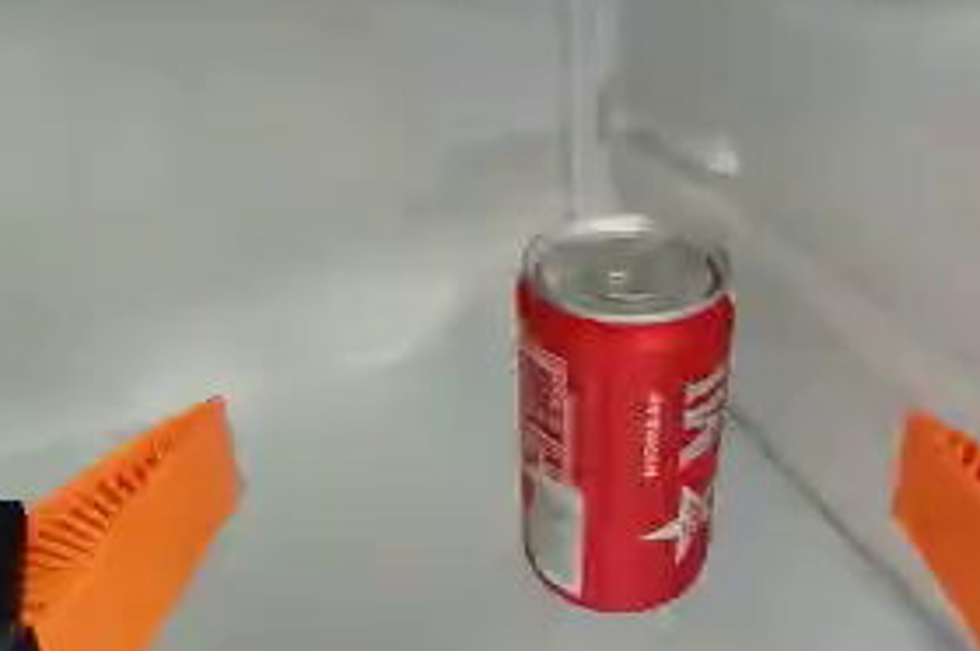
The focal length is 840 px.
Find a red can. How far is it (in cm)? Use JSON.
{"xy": [624, 302], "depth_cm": 20.5}
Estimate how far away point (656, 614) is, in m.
0.257
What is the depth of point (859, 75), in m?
0.225
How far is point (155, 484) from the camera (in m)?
0.145
